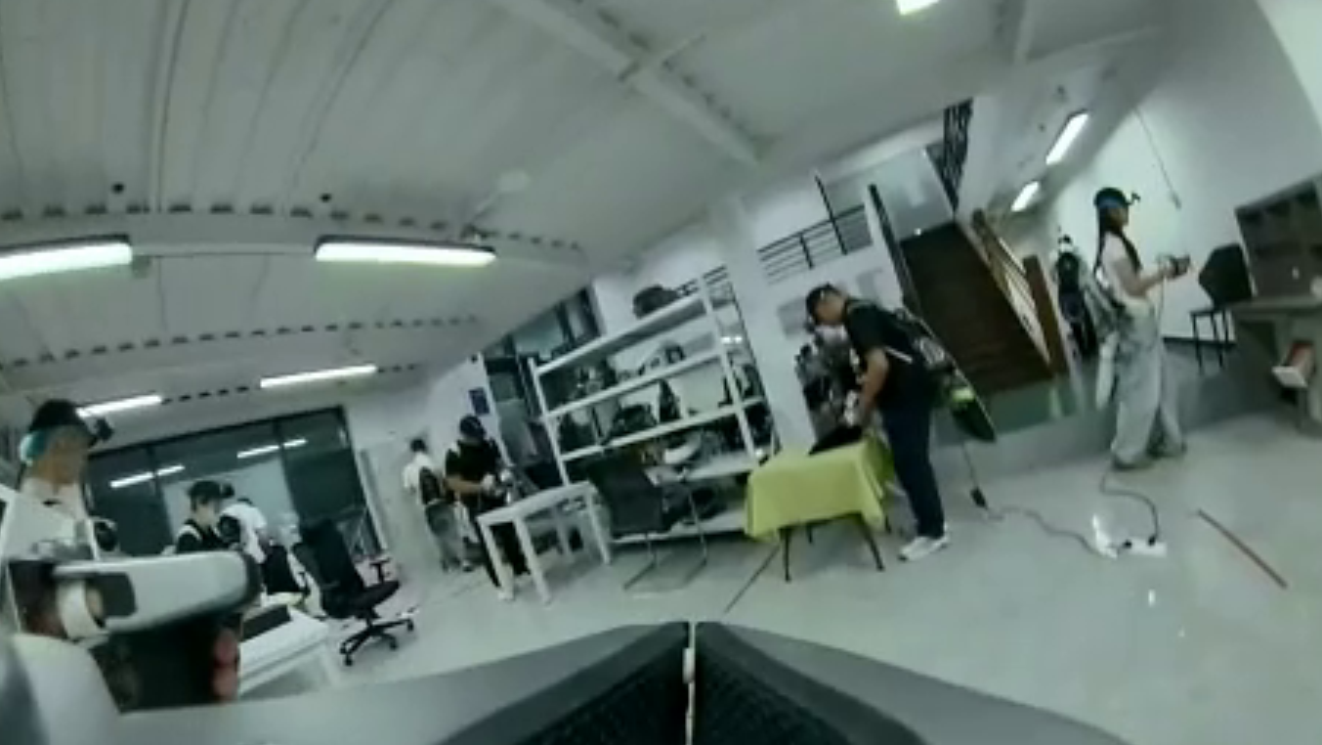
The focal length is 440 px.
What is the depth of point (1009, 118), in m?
1.610
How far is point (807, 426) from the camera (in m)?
1.886
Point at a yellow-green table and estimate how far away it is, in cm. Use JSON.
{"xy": [825, 488], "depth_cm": 125.9}
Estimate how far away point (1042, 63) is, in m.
1.135
